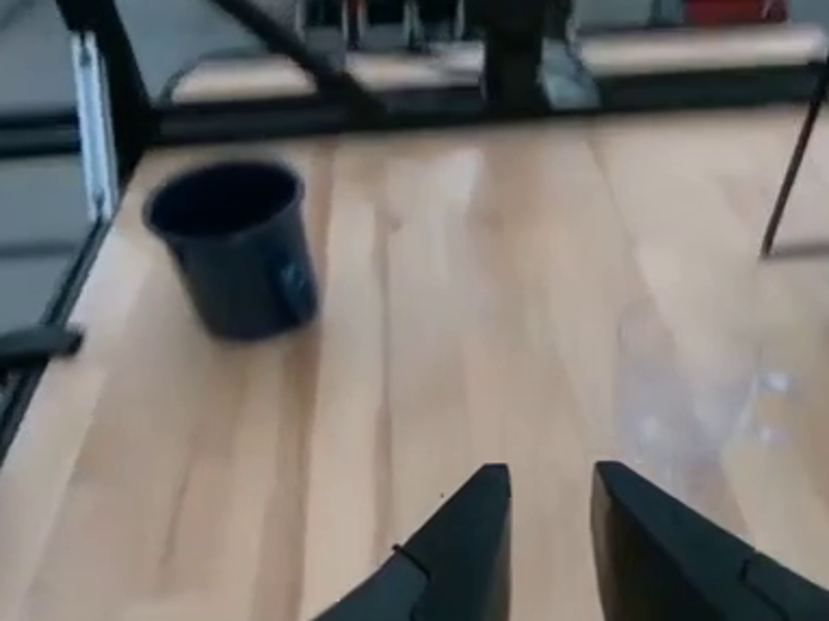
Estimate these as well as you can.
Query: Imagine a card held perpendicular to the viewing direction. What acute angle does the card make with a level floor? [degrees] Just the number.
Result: 48
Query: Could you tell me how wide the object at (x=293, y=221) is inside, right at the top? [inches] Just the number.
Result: 3
